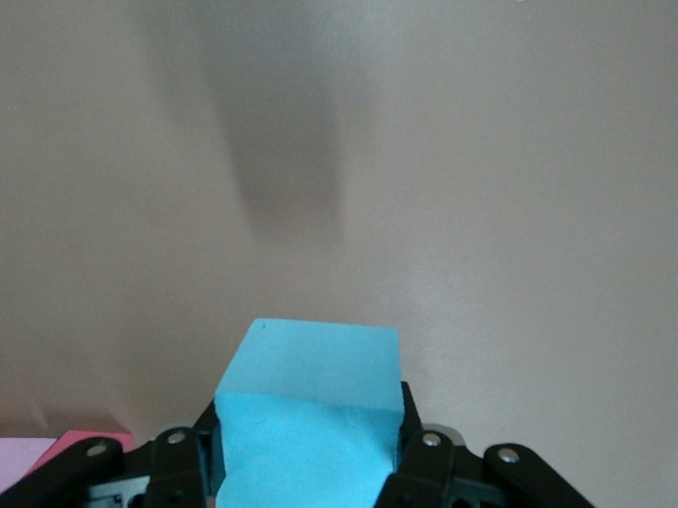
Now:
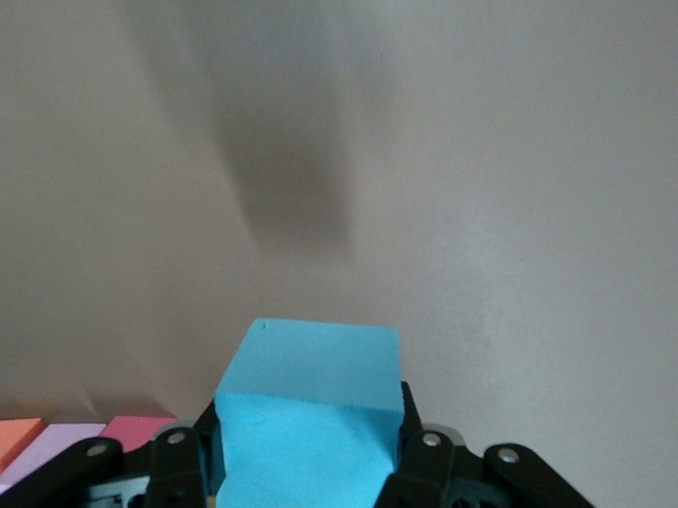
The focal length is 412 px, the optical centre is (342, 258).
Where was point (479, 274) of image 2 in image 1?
[419, 308]
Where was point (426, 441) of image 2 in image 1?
on the gripper
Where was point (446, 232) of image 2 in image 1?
[393, 269]
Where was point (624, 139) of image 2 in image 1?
[537, 204]
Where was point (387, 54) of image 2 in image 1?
[351, 119]
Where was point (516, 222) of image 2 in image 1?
[451, 265]
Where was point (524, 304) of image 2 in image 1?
[457, 336]
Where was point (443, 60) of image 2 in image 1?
[396, 129]
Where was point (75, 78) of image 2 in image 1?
[73, 111]
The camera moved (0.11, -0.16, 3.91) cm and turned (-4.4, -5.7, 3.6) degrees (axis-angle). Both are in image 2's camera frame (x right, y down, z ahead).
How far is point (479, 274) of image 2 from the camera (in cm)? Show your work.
Same point in image 1: (419, 308)
Lens distortion: small
Without the rotation = (419, 308) rotated by (4.4, 5.7, -3.6) degrees = (464, 271)
Parallax in x = 464 − 479 = -15 px
Pixels from centre = 464 − 342 = 122 px
Depth = (focal length × move right − pixels from centre × move ahead) / parallax = (412 × 0.11 − 122 × 3.91) / (-15) = (45.32 − 477.02) / (-15) = -431.7 / (-15) = 28.8 cm
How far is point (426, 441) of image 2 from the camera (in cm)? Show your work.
Same point in image 1: it moves with the camera, so can't triangulate
Depth by eye ≈ 11.5 cm
